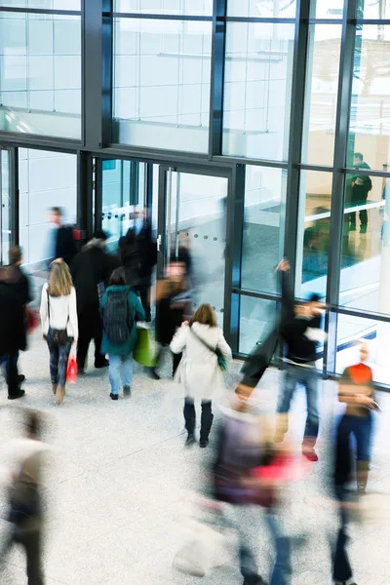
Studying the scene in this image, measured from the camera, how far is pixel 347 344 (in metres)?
12.0

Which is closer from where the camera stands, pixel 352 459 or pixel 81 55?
pixel 352 459

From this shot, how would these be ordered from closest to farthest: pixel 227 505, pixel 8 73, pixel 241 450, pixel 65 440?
1. pixel 241 450
2. pixel 227 505
3. pixel 65 440
4. pixel 8 73

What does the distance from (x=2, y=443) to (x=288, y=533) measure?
335cm

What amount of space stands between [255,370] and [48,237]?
6.73 meters

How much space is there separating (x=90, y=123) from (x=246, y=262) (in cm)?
317

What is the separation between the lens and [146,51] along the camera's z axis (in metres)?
13.0

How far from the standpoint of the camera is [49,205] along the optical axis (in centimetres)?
1545

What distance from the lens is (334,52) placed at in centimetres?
1131

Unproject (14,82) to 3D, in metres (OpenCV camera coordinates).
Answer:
(-2.79, -3.24, 14.49)

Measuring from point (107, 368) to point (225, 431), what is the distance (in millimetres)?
5854

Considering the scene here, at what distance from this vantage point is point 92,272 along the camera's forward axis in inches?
463

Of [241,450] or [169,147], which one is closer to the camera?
[241,450]

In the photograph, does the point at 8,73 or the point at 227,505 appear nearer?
the point at 227,505

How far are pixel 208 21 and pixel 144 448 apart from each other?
5.73m

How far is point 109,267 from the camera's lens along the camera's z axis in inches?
479

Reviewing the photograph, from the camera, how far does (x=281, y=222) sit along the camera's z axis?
12.0m

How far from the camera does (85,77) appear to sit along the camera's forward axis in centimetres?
1344

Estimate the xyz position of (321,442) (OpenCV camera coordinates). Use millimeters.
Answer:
(1338, 1586, 9961)

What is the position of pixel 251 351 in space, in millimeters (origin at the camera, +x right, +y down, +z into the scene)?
(751, 790, 12594)

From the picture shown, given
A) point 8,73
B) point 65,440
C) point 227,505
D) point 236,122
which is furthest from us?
point 8,73

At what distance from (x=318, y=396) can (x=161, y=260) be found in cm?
384

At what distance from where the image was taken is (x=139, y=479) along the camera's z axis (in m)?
9.04
